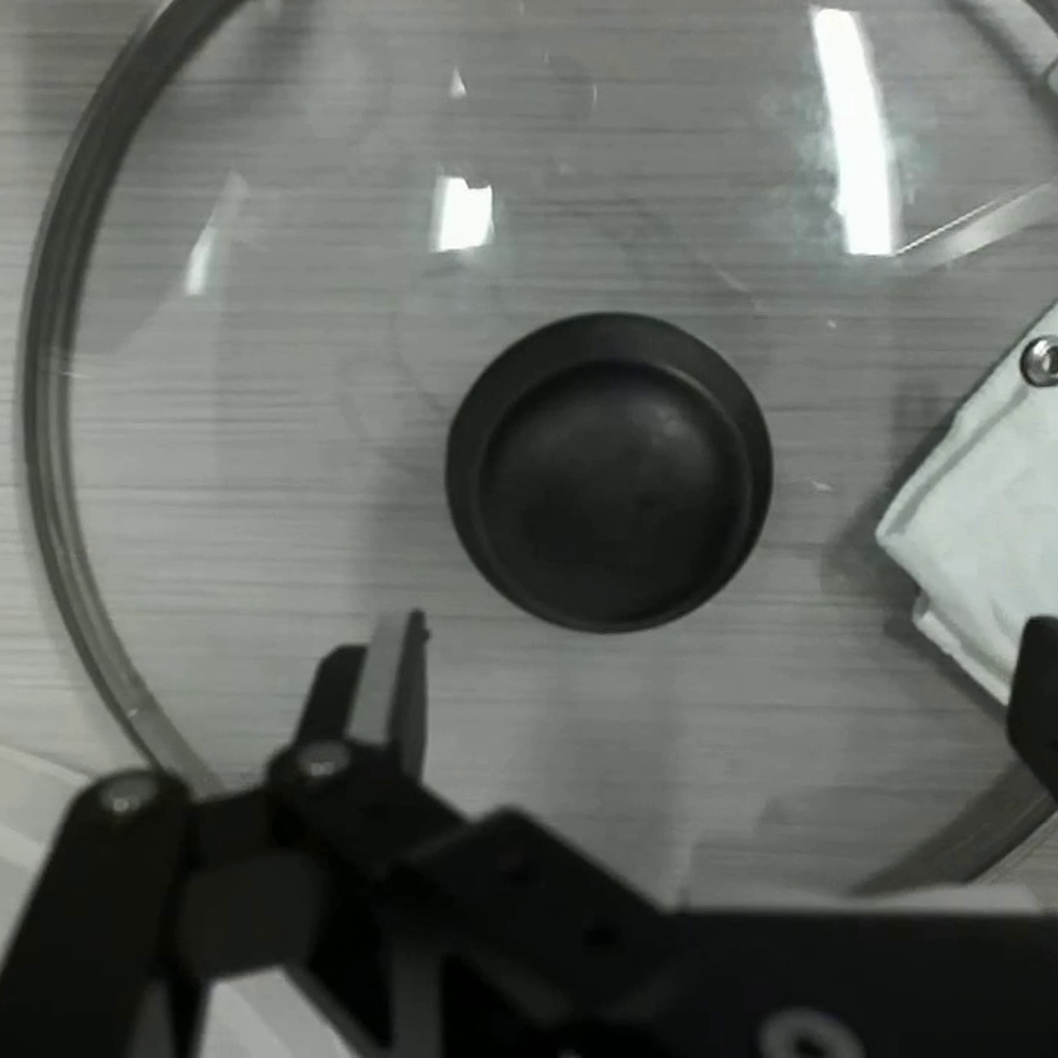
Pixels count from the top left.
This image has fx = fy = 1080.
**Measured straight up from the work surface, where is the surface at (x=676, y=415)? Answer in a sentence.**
It's 0.05 m up.

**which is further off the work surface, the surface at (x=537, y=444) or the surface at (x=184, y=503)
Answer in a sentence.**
It's the surface at (x=537, y=444).

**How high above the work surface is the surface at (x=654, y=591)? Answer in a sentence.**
Its height is 0.05 m.

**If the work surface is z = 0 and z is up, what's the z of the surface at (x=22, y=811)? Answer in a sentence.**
It's 0.03 m up.

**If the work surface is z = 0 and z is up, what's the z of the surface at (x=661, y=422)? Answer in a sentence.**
It's 0.05 m up.

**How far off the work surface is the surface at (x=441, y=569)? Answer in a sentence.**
It's 0.00 m up.

